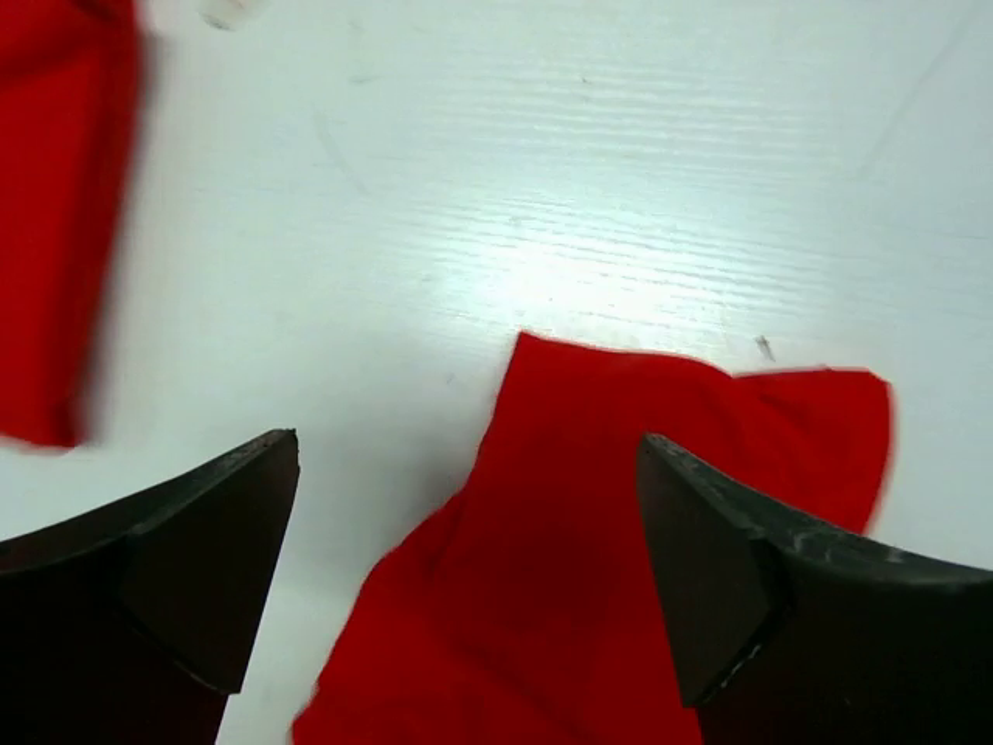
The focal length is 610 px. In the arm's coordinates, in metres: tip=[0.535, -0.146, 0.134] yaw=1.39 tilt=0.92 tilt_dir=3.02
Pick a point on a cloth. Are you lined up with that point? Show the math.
Cloth: at (508, 624)
Going straight down, the gripper lands at: (490, 427)
Gap right in the image ≈ 0.008 m
Gap up in the image ≈ -0.079 m
Image right, in the arm's axes = (cos(yaw), sin(yaw)) = (cos(1.39), sin(1.39)) = (0.180, 0.984)
Image up, in the arm's axes = (-sin(yaw), cos(yaw)) = (-0.984, 0.180)
Move = gap right × image right + gap up × image up = 0.008 × (0.180, 0.984) + (-0.079) × (-0.984, 0.180) = (0.079, -0.006) m
Goal = tip + move = (0.535, -0.146) + (0.079, -0.006) = (0.614, -0.152) m
Distance to move = √(0.079² + (-0.006)²) = 0.079 m
Lined up (within 0.02 m)? 0.079 ≥ 0.02, so no
